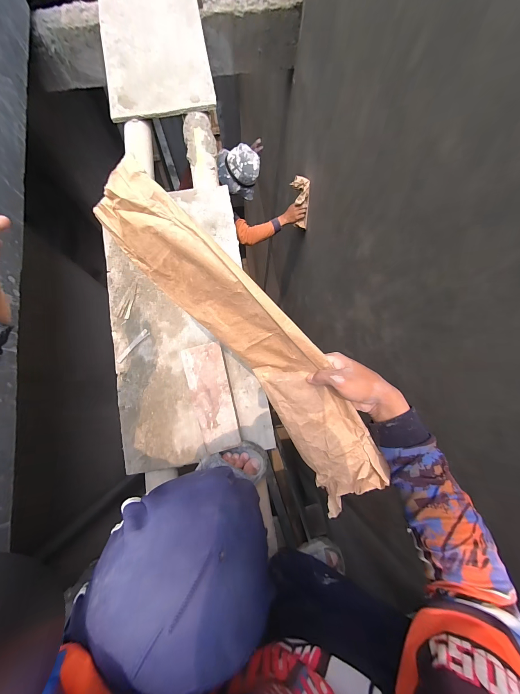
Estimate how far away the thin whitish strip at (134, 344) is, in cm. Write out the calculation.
Opposite edges: (148, 330), (116, 362)
True span: about 10.7 cm
Apparent span = sqrt((148 - 116)^2 + (362 - 330)^2) = 45 px
Focal length: about 260 px
Depth = focal length * true span / apparent span = 260 * 10.7 / 45 = 61.8 cm
